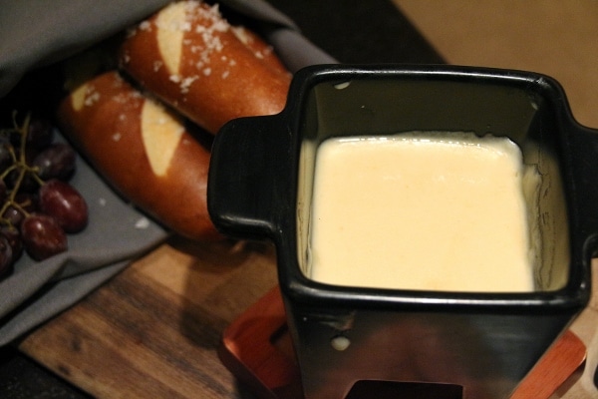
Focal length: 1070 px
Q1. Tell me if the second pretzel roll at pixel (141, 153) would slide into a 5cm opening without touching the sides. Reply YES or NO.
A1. YES

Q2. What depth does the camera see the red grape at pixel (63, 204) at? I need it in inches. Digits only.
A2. 17.3

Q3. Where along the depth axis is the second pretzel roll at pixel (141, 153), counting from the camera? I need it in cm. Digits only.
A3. 44.8

